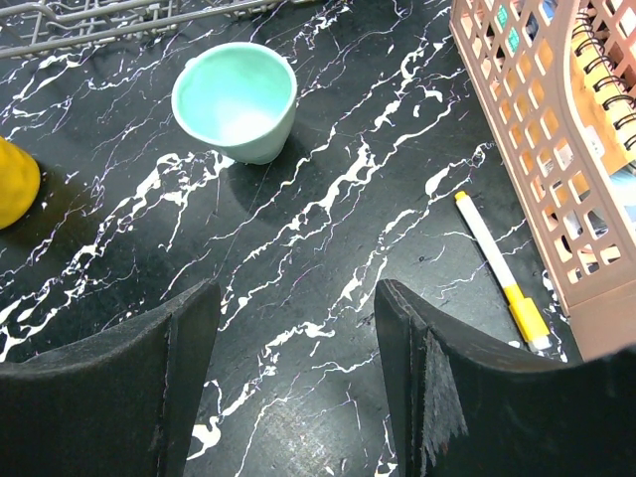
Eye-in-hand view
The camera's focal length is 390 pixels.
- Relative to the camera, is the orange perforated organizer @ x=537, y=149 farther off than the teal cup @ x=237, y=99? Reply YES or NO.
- NO
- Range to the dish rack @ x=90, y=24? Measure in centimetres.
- Close to 40.5 centimetres.
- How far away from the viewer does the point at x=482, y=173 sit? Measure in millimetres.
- The point at x=482, y=173 sits about 283 millimetres away.
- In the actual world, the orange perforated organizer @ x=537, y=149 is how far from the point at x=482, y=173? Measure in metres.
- Around 0.051 metres.
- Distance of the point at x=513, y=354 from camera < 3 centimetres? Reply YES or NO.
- NO
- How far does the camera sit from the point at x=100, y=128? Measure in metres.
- Estimated at 0.370 metres.
